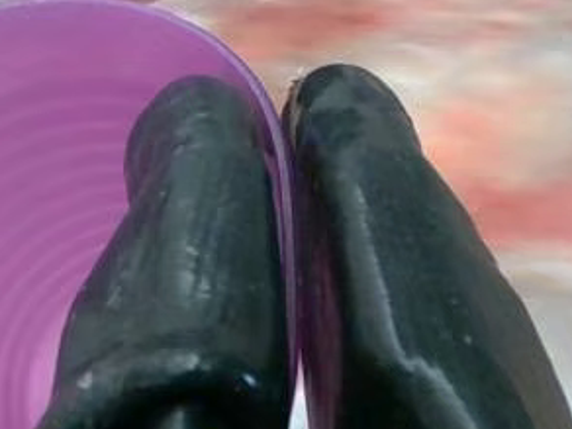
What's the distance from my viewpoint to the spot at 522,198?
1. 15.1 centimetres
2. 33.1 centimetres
2.
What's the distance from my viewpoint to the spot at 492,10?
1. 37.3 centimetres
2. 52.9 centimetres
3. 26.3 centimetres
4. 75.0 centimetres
2.
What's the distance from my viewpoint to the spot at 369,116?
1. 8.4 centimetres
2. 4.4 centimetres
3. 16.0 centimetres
1.
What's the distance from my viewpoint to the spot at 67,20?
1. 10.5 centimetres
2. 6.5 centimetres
1.
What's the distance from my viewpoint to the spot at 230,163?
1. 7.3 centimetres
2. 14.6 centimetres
1.
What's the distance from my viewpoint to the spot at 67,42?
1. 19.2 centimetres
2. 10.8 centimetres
2.
